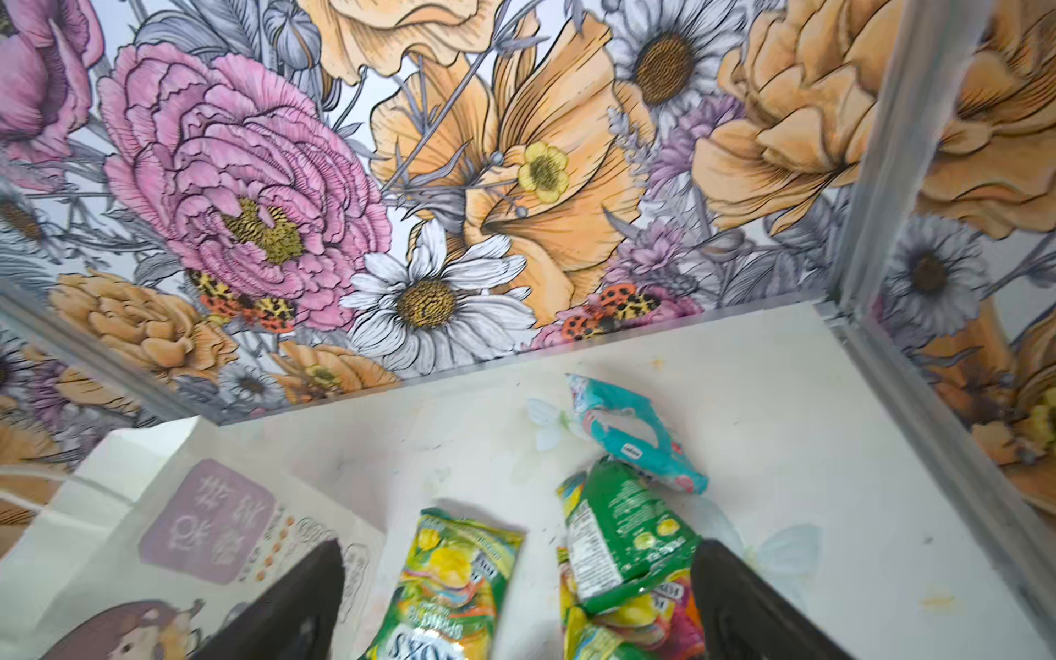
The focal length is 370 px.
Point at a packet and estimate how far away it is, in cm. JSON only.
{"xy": [441, 617], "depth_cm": 36.7}
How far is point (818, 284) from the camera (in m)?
0.51
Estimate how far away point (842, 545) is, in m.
0.32
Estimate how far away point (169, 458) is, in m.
0.27
